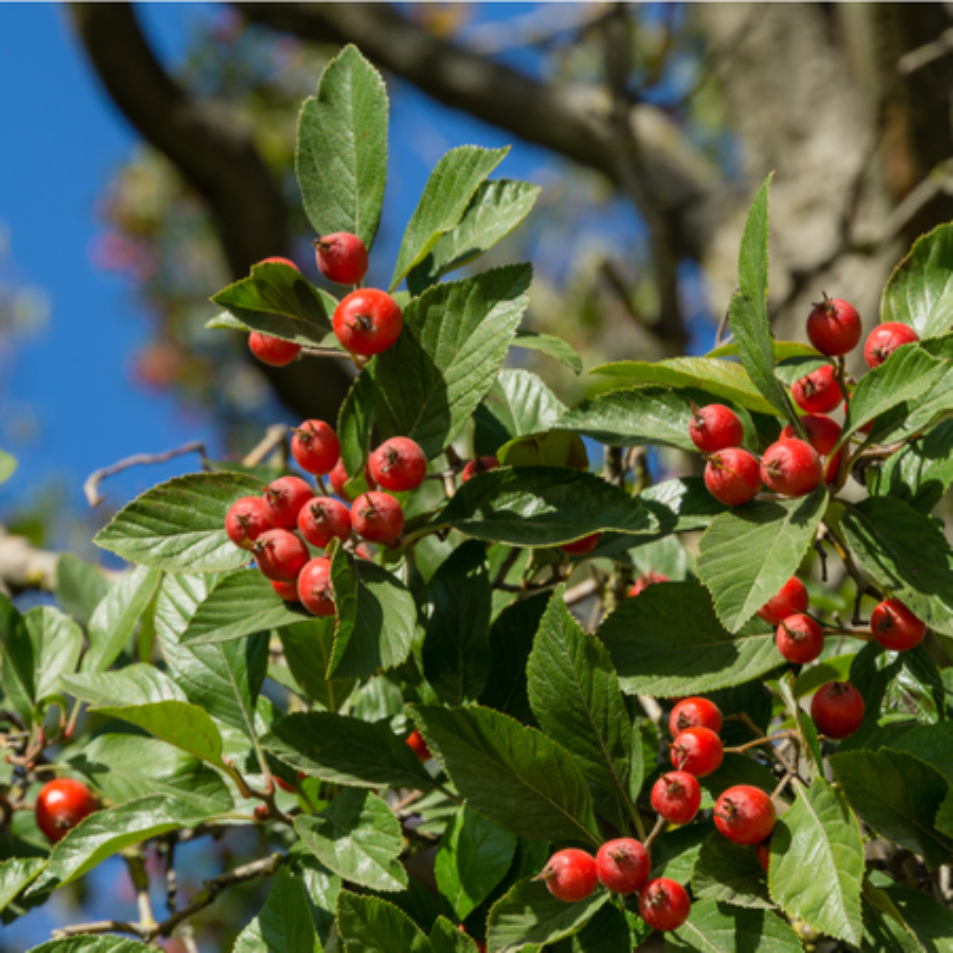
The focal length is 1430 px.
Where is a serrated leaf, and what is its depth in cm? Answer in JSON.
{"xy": [344, 149], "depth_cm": 40.3}
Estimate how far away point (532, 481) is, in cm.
36.8
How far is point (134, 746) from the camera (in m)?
0.45
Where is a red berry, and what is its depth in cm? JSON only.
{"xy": [367, 322], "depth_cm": 36.1}
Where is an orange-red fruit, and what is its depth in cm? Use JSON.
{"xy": [744, 814], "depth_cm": 33.8}
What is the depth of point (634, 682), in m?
0.36
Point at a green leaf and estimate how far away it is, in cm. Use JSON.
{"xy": [541, 507], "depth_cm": 36.6}
